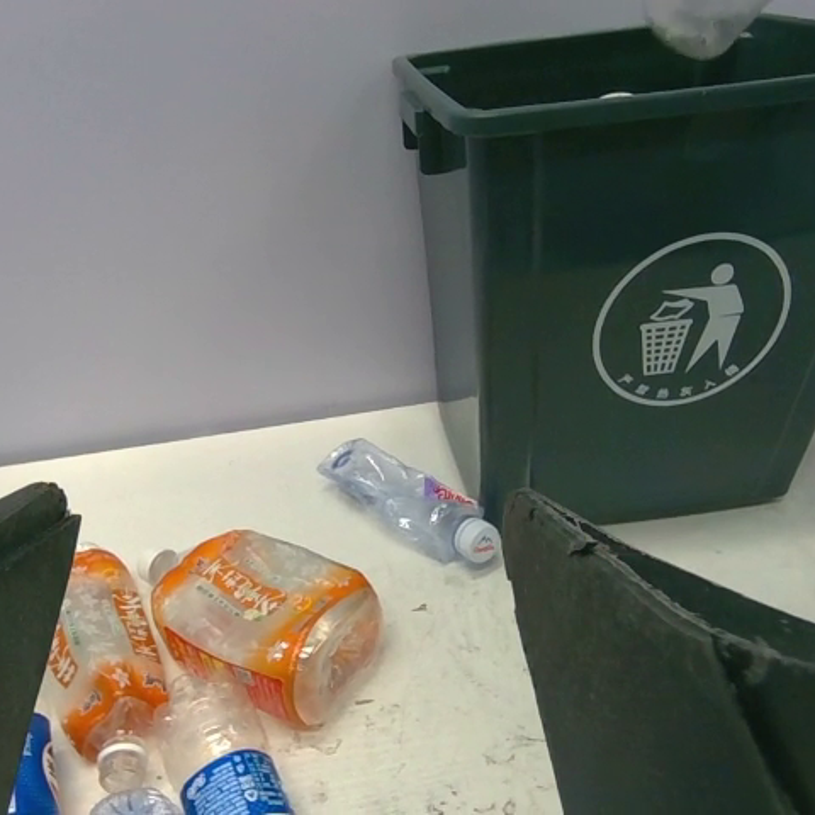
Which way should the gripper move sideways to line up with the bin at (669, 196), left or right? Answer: right
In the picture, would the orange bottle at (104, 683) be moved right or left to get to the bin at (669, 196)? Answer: right
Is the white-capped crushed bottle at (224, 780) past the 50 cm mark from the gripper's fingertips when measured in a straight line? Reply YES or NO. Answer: NO
